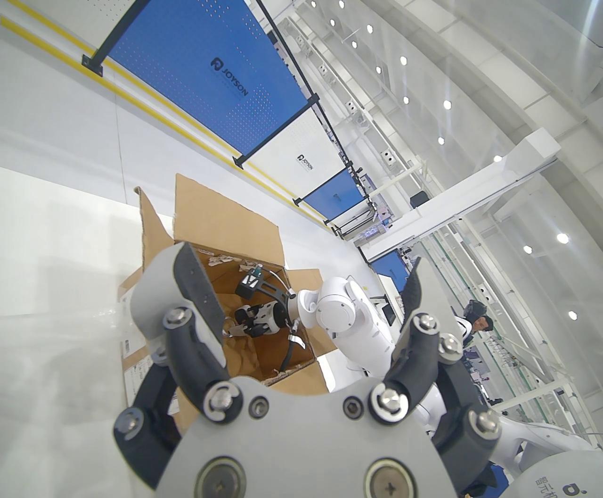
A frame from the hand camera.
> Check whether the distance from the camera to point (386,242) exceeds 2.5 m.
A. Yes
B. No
A
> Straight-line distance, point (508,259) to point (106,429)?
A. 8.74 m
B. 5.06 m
A
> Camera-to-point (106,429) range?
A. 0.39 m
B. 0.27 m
B
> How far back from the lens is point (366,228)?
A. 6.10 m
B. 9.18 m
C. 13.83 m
A
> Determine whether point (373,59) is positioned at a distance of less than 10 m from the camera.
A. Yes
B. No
A
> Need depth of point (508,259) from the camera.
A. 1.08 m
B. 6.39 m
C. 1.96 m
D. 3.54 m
B
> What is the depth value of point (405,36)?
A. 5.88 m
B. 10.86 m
A
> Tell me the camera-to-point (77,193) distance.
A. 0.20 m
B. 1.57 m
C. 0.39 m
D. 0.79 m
C
